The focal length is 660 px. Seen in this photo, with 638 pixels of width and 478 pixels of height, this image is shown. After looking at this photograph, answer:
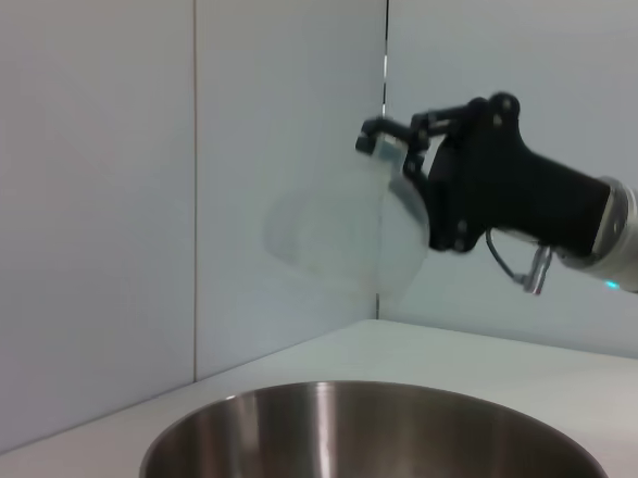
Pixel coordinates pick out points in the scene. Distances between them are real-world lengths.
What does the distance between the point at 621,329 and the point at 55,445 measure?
26.74 inches

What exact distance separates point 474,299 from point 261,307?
339 millimetres

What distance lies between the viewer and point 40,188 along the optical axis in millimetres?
532

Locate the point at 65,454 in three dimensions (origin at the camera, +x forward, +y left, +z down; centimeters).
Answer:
(52.3, 19.9, 17.0)

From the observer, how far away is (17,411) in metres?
0.529

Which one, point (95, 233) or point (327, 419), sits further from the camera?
point (95, 233)

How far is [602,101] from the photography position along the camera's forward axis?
0.845 m

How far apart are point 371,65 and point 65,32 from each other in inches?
20.62

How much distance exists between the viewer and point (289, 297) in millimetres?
841

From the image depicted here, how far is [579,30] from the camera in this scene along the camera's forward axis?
0.854 m

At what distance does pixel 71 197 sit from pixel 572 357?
625mm

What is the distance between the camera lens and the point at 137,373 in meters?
0.632

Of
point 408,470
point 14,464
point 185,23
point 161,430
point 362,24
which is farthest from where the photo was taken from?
point 362,24

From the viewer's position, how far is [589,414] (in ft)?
2.093

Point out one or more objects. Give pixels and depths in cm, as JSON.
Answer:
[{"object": "bowl", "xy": [378, 438], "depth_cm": 41.0}]

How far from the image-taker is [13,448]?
0.527m

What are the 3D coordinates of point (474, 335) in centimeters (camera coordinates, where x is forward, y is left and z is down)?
(95.3, -22.3, 13.8)

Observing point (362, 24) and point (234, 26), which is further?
point (362, 24)
